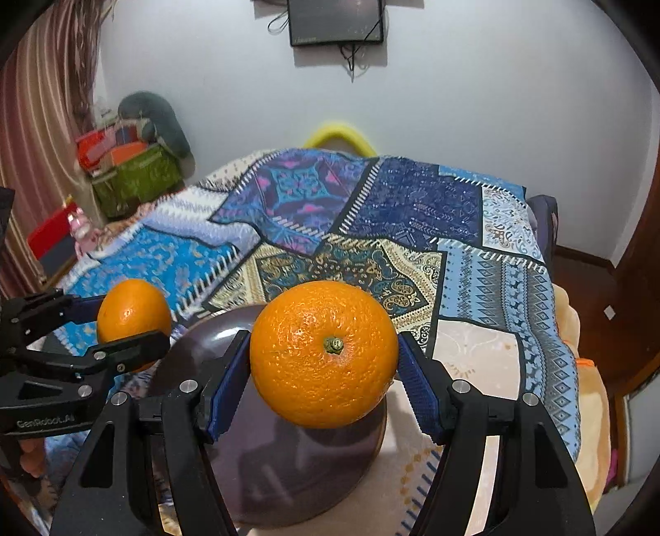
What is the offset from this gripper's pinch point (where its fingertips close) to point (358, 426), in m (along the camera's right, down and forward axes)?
(0.024, 0.070, 0.024)

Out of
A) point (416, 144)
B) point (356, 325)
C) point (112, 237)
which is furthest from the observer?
point (416, 144)

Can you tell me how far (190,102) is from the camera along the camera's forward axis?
1054 mm

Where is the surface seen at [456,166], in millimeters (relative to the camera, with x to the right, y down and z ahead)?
(639, -511, 1023)

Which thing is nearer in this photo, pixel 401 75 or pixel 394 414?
pixel 394 414

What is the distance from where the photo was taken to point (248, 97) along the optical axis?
3.328 ft

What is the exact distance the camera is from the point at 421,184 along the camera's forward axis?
394 millimetres

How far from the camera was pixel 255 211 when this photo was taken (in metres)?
0.35

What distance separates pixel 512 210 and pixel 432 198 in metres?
0.14

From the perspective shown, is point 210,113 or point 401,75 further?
point 210,113

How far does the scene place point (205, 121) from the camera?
1.13 m

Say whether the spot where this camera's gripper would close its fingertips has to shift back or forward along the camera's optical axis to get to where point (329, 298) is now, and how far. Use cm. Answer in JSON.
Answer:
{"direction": "back", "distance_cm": 2.3}

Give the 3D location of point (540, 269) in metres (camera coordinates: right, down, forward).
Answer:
(0.306, -0.005, 0.260)

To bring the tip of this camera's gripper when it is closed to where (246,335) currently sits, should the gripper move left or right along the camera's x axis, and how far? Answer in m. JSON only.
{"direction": "left", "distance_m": 0.035}

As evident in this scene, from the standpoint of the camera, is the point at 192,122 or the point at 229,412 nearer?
the point at 229,412

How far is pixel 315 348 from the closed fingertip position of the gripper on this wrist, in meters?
0.04

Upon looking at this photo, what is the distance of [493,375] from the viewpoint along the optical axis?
17.3 cm

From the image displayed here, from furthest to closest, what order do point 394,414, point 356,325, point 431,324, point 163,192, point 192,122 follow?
point 163,192 > point 192,122 > point 431,324 > point 394,414 > point 356,325

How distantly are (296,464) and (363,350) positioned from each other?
4.62 inches

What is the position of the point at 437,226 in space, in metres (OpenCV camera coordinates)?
(0.164, -0.067, 0.335)

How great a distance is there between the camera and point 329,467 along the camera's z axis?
0.438ft

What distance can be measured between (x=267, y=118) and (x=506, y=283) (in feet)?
4.07

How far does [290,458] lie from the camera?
14.4cm

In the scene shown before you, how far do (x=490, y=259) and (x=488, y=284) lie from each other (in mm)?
43

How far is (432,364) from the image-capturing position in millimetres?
86

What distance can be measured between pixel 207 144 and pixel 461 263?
1.46 meters

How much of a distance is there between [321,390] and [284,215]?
0.32 metres
